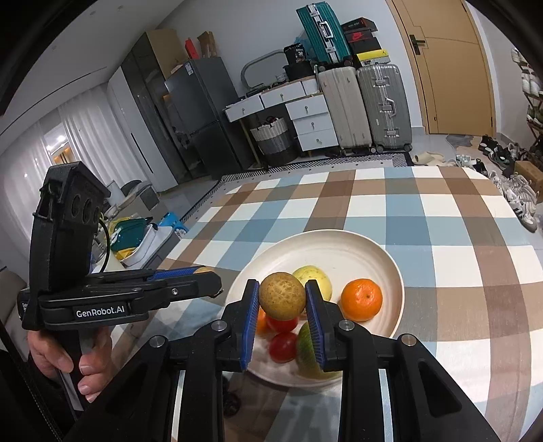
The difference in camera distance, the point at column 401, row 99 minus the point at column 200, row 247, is 27.4 inches.
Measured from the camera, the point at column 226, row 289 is 11.5 inches away.
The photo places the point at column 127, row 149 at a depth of 99.6 inches.
